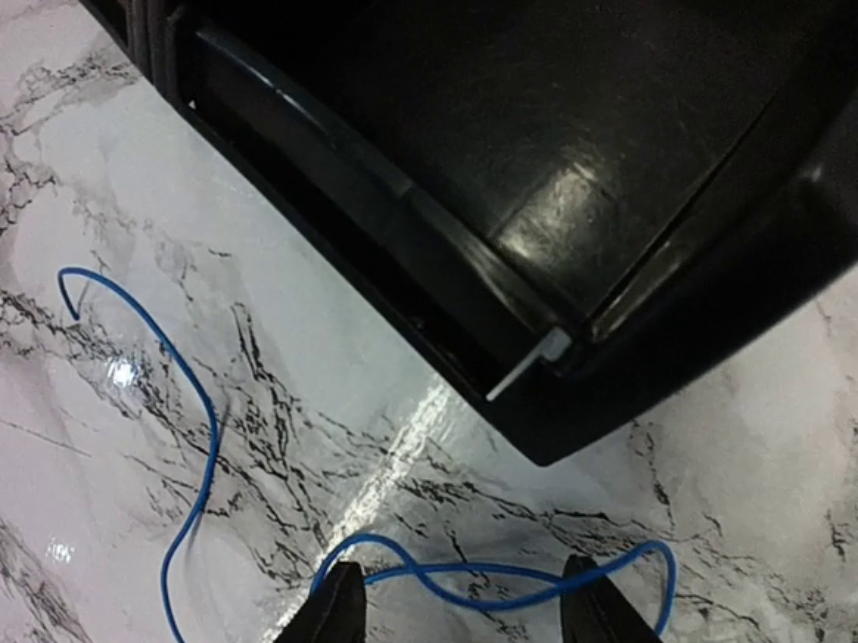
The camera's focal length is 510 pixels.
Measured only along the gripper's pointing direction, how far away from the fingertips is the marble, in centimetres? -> 1.4
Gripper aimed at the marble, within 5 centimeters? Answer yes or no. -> No.
